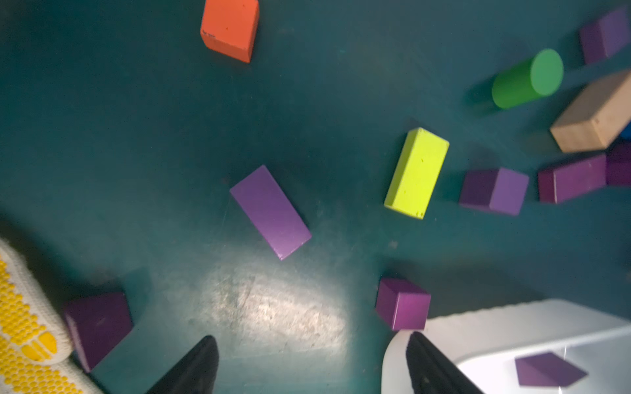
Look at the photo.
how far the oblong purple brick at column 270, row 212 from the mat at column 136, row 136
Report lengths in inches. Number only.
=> 4.0
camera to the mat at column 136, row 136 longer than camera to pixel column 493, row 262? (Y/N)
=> N
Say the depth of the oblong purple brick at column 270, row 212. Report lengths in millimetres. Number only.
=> 157
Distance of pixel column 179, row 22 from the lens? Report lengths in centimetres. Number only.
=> 14.4
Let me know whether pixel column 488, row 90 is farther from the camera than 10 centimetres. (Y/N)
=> Y
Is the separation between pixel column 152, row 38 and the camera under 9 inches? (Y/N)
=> Y
